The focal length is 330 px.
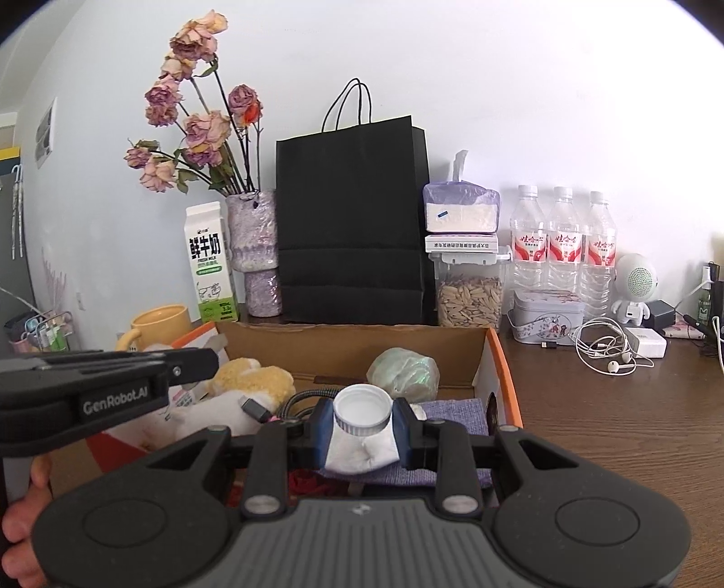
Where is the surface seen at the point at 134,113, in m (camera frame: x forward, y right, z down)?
(0.720, -0.724, -0.679)

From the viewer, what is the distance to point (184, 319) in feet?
1.432

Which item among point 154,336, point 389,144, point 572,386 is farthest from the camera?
point 389,144

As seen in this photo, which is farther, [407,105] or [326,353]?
[407,105]

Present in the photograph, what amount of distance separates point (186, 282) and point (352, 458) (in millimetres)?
839

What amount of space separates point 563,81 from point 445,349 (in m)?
0.512

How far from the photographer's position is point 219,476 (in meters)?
0.073

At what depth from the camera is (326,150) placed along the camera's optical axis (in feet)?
1.594

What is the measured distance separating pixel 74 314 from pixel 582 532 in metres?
1.958

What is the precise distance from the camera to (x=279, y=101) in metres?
0.568

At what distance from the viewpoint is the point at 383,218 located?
0.478 meters

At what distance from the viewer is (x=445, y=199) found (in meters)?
0.416

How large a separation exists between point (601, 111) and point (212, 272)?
2.492 ft

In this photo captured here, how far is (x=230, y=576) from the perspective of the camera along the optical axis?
37 millimetres

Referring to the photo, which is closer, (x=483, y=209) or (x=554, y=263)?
(x=483, y=209)

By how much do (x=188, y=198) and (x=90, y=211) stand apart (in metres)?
0.676

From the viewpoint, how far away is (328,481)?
0.619 feet

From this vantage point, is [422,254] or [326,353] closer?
[326,353]

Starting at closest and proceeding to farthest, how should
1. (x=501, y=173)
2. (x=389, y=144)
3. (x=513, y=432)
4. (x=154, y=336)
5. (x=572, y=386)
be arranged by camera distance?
(x=513, y=432) < (x=572, y=386) < (x=154, y=336) < (x=389, y=144) < (x=501, y=173)

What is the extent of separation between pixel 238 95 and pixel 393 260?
1.211 ft

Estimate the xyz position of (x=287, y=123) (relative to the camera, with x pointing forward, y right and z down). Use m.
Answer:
(0.582, -0.152, -0.412)

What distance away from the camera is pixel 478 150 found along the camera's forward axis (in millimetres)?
485

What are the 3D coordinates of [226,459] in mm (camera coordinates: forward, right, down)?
(81, -37, 36)
